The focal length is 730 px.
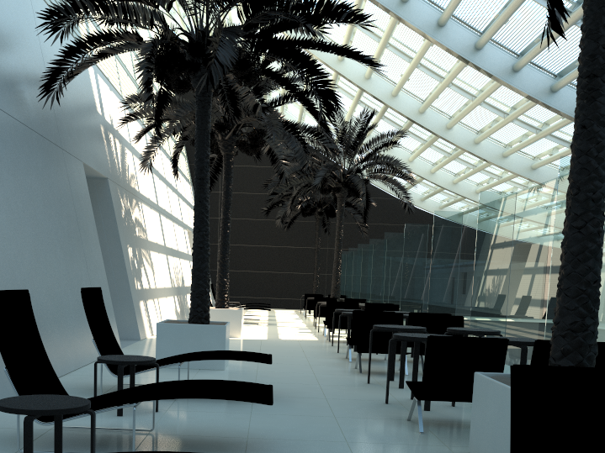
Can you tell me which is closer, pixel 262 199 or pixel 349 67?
pixel 349 67

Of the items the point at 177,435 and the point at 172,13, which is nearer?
the point at 177,435

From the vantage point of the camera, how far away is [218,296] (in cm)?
1666

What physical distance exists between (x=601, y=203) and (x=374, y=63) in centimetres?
616

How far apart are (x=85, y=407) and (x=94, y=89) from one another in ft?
40.2

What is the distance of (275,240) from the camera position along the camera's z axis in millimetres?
35689

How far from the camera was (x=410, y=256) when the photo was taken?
53.2 ft

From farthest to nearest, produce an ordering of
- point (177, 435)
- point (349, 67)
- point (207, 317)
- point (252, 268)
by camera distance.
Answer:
1. point (252, 268)
2. point (349, 67)
3. point (207, 317)
4. point (177, 435)

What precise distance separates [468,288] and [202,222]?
186 inches

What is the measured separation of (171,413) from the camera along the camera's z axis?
673 cm

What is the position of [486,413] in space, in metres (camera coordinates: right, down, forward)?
(1.36, 1.36, 5.33)

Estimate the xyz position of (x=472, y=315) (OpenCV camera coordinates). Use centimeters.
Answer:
(240, 126, 1048)

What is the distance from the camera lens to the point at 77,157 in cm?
1257

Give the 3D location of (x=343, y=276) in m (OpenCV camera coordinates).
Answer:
(1.68, 2.06, 30.34)

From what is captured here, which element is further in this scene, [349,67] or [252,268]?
[252,268]

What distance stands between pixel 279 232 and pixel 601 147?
3051 cm

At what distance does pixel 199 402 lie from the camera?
742cm

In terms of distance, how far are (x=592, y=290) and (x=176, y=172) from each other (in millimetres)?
14077

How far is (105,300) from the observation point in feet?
40.2

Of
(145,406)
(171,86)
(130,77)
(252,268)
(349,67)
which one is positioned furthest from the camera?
(252,268)

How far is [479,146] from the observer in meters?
23.5

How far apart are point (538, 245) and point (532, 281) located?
1.54 feet

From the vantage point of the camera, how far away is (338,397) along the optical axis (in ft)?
27.1
